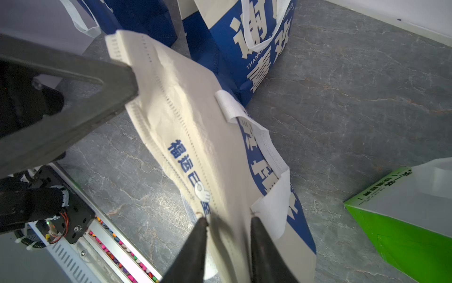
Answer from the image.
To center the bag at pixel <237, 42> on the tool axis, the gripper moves 1cm to the right and 10cm up.
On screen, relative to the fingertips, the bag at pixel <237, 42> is higher.
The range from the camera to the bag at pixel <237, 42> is 22cm.
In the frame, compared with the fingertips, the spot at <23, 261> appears lower.
